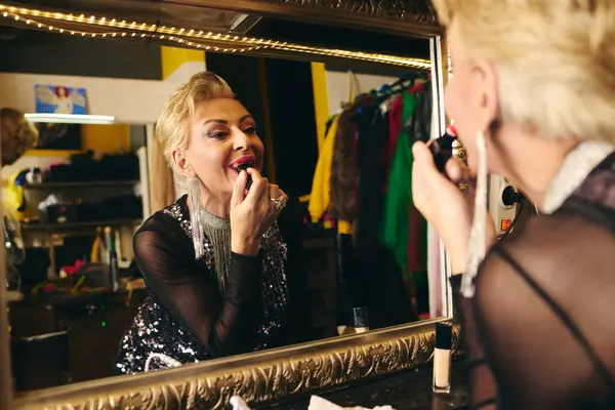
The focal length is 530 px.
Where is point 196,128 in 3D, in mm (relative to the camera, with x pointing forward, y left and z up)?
(756, 157, 108)

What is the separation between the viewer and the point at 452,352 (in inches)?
37.8

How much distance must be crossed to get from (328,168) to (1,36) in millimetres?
496

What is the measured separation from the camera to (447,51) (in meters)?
0.97

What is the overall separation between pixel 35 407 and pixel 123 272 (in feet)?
0.62

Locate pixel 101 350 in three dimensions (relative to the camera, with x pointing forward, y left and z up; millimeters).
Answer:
(711, 274, -193)

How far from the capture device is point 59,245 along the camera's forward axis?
0.69 meters

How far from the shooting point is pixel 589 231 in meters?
0.47

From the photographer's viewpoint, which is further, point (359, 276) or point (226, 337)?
point (359, 276)

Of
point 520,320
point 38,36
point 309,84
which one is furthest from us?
point 309,84

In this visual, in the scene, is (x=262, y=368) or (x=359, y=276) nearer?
(x=262, y=368)

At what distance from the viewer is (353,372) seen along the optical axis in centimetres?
84

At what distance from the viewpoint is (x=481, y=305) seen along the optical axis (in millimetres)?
498

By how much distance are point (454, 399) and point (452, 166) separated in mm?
384

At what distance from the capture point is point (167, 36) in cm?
77

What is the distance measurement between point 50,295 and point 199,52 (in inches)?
15.3

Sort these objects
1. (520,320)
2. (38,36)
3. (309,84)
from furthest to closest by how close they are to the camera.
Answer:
(309,84) > (38,36) > (520,320)

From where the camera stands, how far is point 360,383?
855mm

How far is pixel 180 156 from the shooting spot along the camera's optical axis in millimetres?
750

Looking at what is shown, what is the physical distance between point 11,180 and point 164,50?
0.27m

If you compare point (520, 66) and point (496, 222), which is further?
point (496, 222)

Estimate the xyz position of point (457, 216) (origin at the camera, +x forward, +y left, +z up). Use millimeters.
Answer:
(637, -179, -14)

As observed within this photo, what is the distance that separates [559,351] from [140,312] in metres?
0.53
